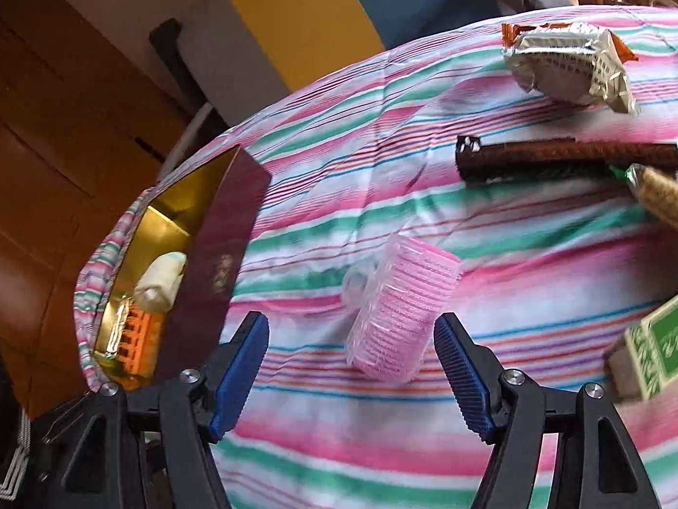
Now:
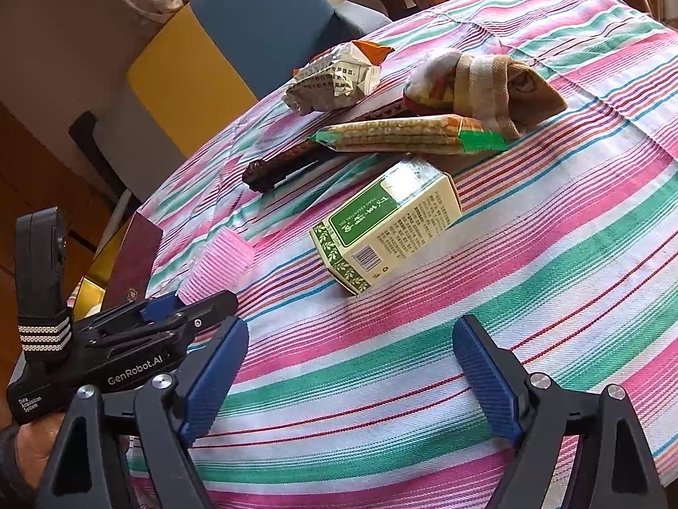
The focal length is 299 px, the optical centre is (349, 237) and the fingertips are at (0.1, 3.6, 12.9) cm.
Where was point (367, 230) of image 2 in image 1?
out of view
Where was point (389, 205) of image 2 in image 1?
out of view
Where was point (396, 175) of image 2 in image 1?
out of view
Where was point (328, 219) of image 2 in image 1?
[648, 324]
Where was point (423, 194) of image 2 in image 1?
out of view
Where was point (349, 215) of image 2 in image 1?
[669, 330]
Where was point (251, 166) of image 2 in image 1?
[465, 144]
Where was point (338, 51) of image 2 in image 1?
[591, 33]
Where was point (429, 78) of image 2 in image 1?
out of view
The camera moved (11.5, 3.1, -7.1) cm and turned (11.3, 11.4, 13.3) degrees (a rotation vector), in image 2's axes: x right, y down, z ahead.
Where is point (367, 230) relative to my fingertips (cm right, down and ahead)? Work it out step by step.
In image 1: out of view, so can't triangulate
Estimated depth: about 13.4 cm
Right of the camera = (x - centre x) * depth / focal length = (367 - 349) * 13.4 / 299 = 0.8 cm
Down from the camera = (y - centre y) * depth / focal length = (230 - 237) * 13.4 / 299 = -0.3 cm
Offset = (right, down, depth) - fingertips = (0.8, -0.3, 13.4) - (0.1, 3.6, 12.9) = (0.7, -3.9, 0.5) cm
Would closing now pinch that exact spot? no
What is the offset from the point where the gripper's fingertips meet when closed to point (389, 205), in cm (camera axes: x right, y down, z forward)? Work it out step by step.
In image 1: out of view, so can't triangulate
Estimated depth: about 13.6 cm
Right of the camera = (x - centre x) * depth / focal length = (389 - 349) * 13.6 / 299 = 1.8 cm
Down from the camera = (y - centre y) * depth / focal length = (205 - 237) * 13.6 / 299 = -1.5 cm
Offset = (right, down, depth) - fingertips = (1.8, -1.5, 13.6) - (0.1, 3.6, 12.9) = (1.7, -5.1, 0.7) cm
Would closing now pinch that exact spot? no
